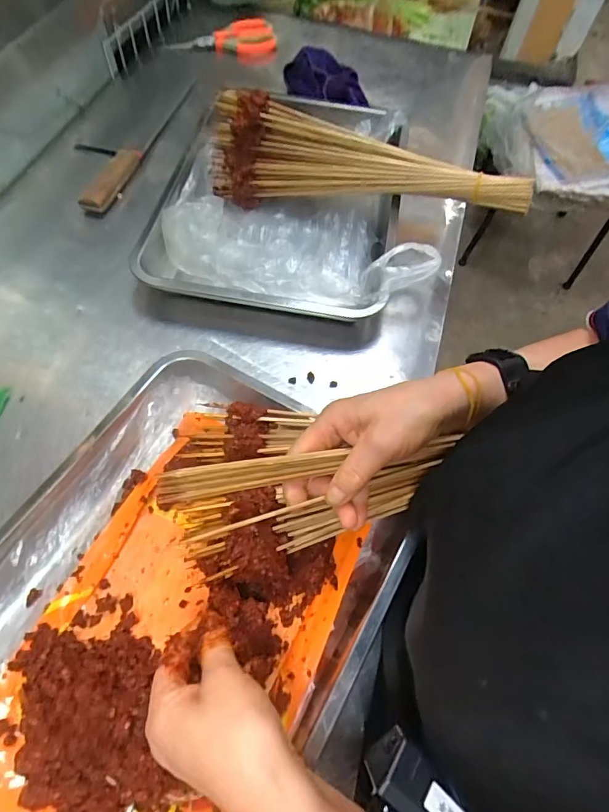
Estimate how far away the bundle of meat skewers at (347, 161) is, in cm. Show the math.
Edge pixels: (212, 171), (532, 179)
Physical size ≈ 39.4 cm
Size in the image = √((532 − 212)² + (179 − 171)²) = 320 px
Focal length ≈ 450 px
Depth = focal length × physical size ÷ size in the image = 450 × 39.4 ÷ 320 = 55.4 cm
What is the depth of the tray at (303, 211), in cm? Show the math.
Edge pixels: (130, 266), (383, 304)
Physical size ≈ 32.6 cm
Size in the image = √((383 − 130)² + (304 − 266)²) = 256 px
Depth = focal length × physical size ÷ size in the image = 450 × 32.6 ÷ 256 = 57.3 cm
